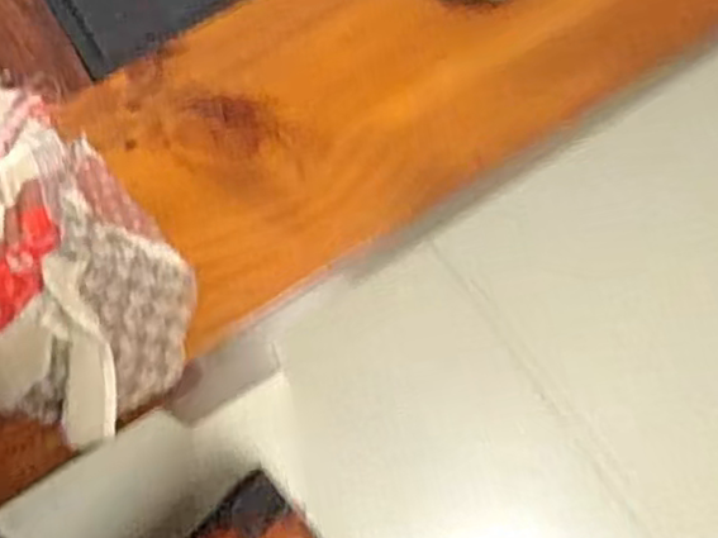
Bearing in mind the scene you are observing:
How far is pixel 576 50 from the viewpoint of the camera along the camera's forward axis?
1.904ft

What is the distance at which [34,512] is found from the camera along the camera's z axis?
1229 mm

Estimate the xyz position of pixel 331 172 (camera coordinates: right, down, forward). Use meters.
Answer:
(-0.019, -0.061, 0.545)

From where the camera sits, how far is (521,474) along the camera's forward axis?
4.754 ft

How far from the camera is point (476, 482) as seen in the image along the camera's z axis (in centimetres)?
146.7

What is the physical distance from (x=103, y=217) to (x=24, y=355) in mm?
91

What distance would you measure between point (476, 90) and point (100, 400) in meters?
0.296

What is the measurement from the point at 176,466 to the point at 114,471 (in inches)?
3.43

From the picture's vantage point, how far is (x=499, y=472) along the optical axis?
1.461 metres

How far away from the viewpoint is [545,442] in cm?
145.1

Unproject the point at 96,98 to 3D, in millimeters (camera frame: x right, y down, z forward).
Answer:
(-171, -111, 551)

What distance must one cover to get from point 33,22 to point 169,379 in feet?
0.924

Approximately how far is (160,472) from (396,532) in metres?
0.408

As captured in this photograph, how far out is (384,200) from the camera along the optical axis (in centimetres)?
53.8

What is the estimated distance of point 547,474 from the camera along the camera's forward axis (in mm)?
1431

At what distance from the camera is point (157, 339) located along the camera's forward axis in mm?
497

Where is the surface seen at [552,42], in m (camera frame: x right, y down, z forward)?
(0.126, -0.151, 0.580)
